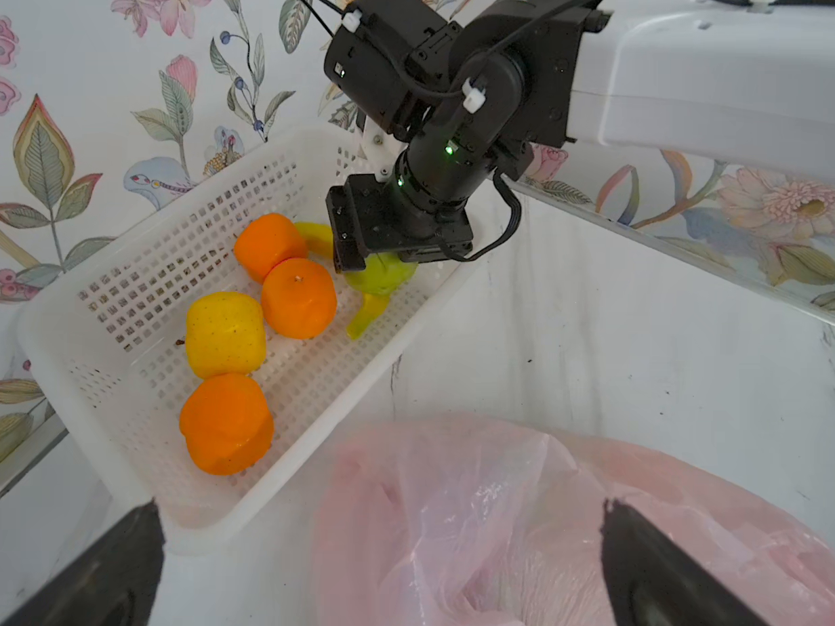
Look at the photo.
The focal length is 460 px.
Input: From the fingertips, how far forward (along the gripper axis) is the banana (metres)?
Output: About 0.322 m
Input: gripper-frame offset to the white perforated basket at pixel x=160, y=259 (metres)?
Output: Left 0.215 m; down 0.098 m; forward 0.337 m
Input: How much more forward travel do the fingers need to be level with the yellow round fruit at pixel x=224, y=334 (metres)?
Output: About 0.265 m
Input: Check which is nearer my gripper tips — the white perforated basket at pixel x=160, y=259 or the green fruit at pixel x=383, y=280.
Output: The green fruit
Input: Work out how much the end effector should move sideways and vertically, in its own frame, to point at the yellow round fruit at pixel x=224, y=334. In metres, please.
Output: Left 0.135 m; down 0.130 m
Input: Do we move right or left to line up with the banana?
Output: Left
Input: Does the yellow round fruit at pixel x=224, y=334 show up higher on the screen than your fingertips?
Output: Yes
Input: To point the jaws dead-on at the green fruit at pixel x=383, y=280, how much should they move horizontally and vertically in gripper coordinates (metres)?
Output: Right 0.001 m; down 0.104 m
